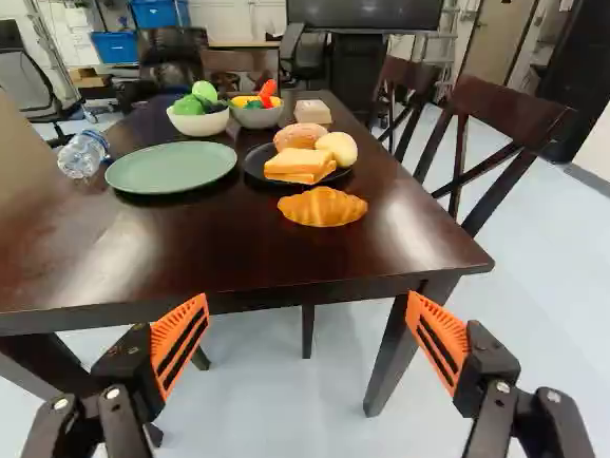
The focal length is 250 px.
**How much more distant from the viewpoint is pixel x=174, y=398 than pixel x=62, y=254? Reply in plain English.**
Pixel x=174, y=398 is farther from the camera than pixel x=62, y=254 by 0.46 metres.

**Could you check if pixel x=294, y=8 is closer to the camera than 6 metres?**
Yep.

**How far apart, point to point, are pixel x=62, y=254 and pixel x=593, y=262? Reply in plain English.**
Pixel x=593, y=262 lies at a distance from pixel x=62, y=254 of about 2.26 metres.

**How far away does pixel x=560, y=250 sit from the point where this was shot? Reply in plain English.**
Pixel x=560, y=250 has a depth from the camera of 1.43 metres.

**Give the depth of pixel x=454, y=302 relative to the camera. Reply in plain English.**
Seen from the camera, pixel x=454, y=302 lies at a depth of 1.14 metres.

